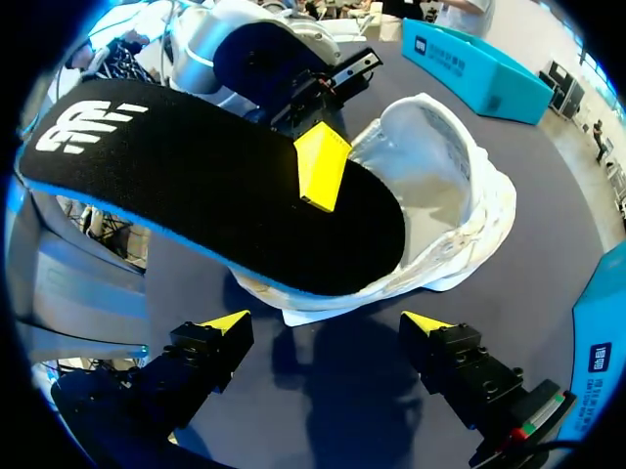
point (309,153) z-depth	8.9cm
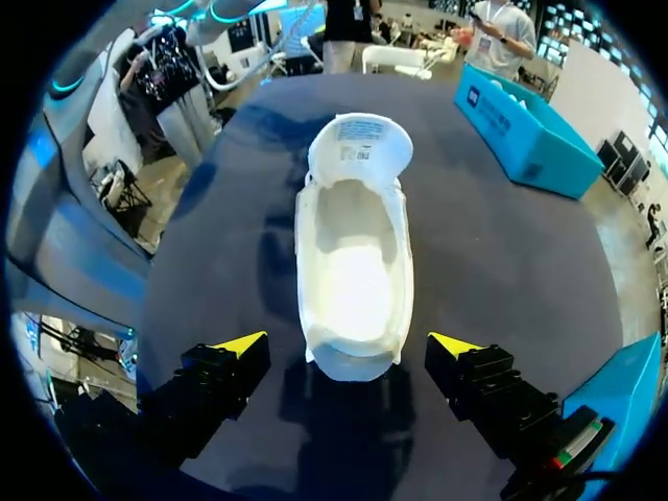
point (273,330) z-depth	21.9cm
